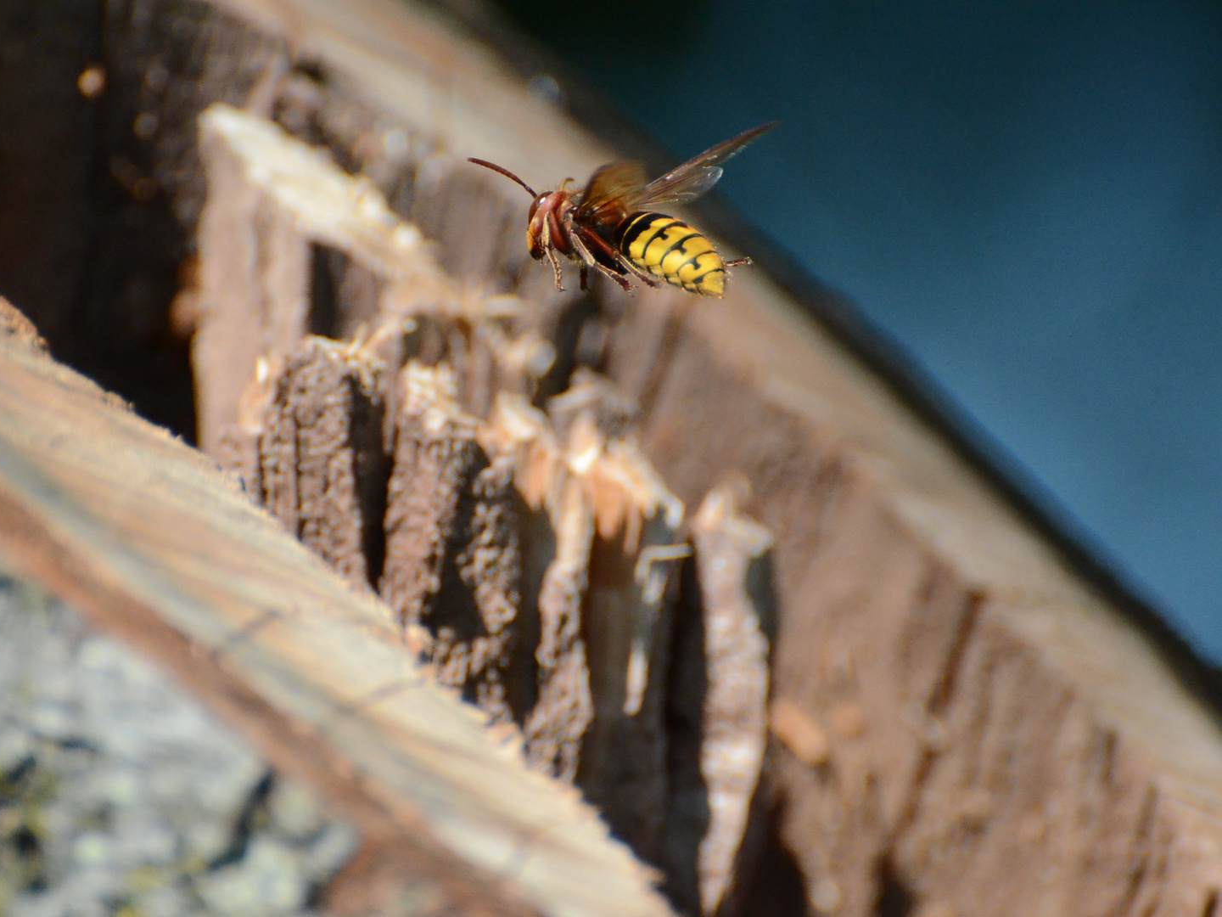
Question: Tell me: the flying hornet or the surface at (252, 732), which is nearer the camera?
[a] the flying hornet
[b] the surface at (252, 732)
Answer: [b] the surface at (252, 732)

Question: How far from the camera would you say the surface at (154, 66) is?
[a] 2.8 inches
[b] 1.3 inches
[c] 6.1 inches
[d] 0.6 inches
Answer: [c] 6.1 inches

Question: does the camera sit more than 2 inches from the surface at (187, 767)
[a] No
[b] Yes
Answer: [b] Yes

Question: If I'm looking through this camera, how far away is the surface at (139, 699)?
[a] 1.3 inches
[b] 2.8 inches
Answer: [b] 2.8 inches

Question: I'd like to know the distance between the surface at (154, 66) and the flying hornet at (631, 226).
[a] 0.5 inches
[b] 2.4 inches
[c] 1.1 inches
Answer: [b] 2.4 inches

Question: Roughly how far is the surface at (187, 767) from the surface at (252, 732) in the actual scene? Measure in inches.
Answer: 0.2 inches

